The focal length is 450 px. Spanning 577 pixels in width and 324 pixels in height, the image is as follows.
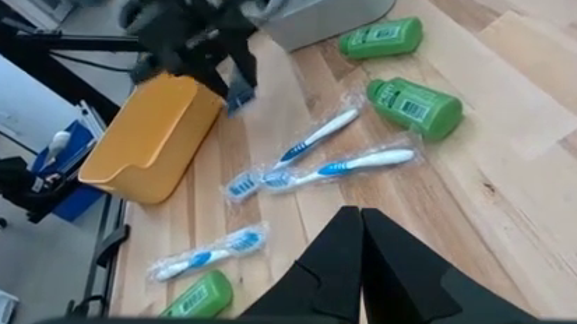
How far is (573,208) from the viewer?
0.26 meters

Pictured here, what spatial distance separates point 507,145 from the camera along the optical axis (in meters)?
0.31

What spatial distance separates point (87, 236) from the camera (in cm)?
293.2

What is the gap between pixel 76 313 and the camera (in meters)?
0.53

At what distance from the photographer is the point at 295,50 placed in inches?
24.11

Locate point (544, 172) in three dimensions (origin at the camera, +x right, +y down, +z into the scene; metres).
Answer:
(0.165, 0.007, 0.281)

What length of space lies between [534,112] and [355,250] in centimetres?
28.8

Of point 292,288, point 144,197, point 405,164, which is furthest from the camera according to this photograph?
point 144,197

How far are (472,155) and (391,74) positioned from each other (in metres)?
0.15

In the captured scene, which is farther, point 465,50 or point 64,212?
point 64,212

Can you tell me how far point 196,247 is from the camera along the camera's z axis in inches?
19.48

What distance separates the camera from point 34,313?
2.77 metres

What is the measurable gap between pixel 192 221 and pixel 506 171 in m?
0.35

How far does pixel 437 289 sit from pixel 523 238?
23.7 cm

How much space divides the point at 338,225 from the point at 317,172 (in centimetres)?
32.2

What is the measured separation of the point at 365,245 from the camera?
0.09 metres

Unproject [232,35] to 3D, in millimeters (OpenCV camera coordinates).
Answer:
(-58, -133, 478)

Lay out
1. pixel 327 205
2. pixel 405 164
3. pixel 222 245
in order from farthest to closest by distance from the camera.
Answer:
1. pixel 222 245
2. pixel 327 205
3. pixel 405 164

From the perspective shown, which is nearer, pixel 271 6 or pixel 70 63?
pixel 271 6

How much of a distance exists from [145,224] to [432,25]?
1.402 ft

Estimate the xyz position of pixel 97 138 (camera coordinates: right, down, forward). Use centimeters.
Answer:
(-31.1, -3.8, 76.0)

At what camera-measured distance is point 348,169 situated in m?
0.39

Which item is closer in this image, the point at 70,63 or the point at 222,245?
the point at 222,245
